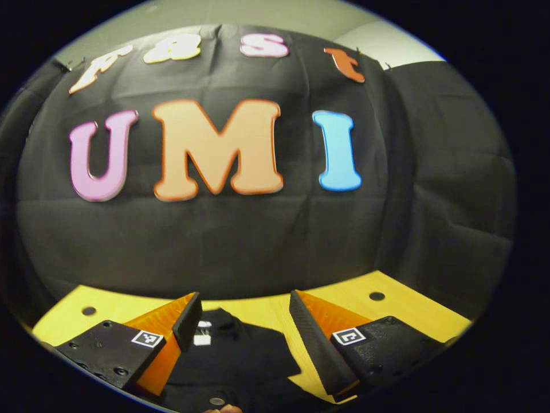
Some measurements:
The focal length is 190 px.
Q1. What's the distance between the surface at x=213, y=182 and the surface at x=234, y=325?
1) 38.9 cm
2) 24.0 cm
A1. 1) 38.9 cm

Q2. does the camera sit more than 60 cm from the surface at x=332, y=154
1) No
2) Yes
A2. 1) No

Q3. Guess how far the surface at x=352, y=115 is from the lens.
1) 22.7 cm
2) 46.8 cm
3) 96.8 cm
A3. 2) 46.8 cm

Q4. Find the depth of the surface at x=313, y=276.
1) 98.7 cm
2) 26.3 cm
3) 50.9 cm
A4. 3) 50.9 cm

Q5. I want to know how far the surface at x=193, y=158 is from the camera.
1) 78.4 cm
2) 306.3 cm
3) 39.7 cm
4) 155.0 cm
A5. 3) 39.7 cm

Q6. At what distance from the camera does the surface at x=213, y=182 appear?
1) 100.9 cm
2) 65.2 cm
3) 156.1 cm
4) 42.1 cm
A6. 4) 42.1 cm

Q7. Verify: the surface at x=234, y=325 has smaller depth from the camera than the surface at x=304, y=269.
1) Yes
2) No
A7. 1) Yes

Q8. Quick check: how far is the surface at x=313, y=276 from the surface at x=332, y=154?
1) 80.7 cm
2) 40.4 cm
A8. 2) 40.4 cm

